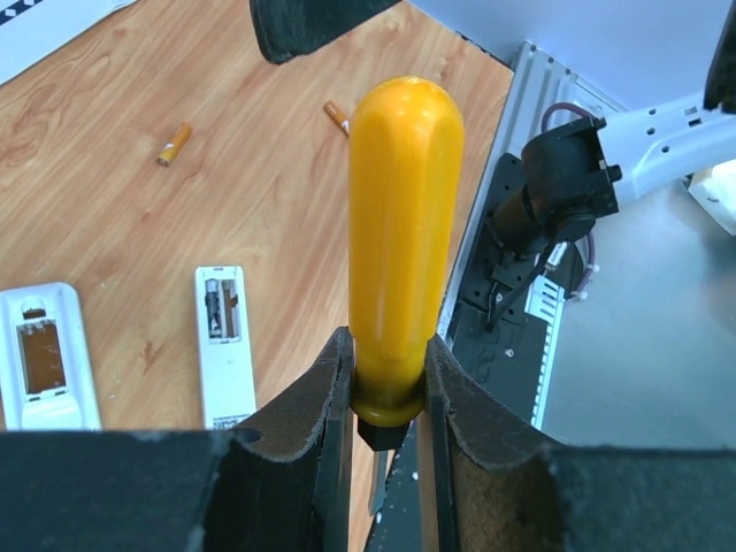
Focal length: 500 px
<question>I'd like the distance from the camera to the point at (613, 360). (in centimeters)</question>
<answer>~52.1 cm</answer>
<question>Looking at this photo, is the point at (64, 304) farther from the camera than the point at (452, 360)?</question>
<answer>Yep</answer>
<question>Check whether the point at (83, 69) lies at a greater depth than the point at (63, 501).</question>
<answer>Yep</answer>
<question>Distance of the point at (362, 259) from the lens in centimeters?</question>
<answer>~8.8 cm</answer>
